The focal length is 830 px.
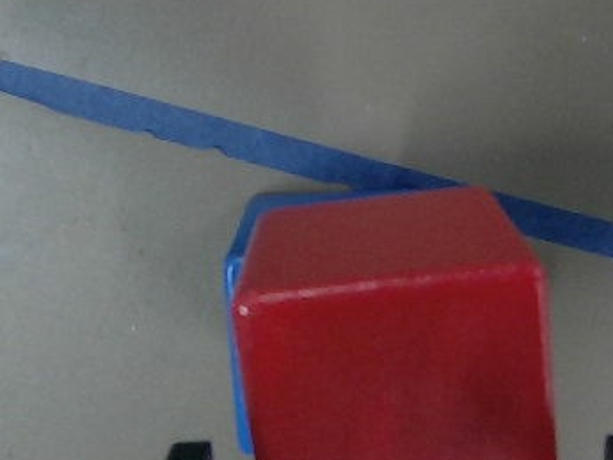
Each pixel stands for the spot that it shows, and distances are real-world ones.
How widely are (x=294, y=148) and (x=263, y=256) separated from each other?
7.9 centimetres

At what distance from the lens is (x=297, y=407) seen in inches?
5.29

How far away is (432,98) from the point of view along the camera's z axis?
21.5 centimetres

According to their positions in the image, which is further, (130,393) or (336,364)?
(130,393)

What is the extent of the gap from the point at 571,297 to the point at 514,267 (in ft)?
0.371

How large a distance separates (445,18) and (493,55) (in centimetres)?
1.6

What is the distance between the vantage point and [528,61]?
0.692ft

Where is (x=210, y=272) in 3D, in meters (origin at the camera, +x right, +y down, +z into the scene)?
(-0.027, 0.012, 0.232)

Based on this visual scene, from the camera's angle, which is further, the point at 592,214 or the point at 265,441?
the point at 592,214

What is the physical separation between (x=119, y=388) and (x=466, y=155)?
119 mm

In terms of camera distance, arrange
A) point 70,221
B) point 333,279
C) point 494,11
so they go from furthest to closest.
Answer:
point 70,221, point 494,11, point 333,279

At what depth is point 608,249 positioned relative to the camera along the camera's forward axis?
226 millimetres

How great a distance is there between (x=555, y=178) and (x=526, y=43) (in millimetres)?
38

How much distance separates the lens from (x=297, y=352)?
0.130 m

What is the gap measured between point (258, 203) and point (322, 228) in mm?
66

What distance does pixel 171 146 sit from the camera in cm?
22.1

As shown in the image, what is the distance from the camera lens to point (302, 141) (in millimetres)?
219

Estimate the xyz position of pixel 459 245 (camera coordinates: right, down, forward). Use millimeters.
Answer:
(26, 3, 138)

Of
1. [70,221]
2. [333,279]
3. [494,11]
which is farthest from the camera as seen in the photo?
[70,221]

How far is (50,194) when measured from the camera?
8.91 inches

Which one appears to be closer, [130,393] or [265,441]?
[265,441]

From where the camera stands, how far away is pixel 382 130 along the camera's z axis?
0.715 ft

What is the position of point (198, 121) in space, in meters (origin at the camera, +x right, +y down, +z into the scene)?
(-0.029, -0.029, 0.219)
